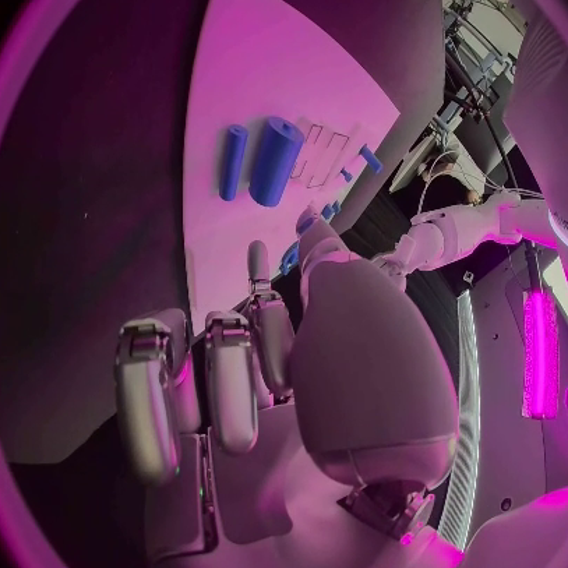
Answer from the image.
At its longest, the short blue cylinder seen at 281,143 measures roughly 58 mm.
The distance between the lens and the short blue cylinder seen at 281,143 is 118 mm.
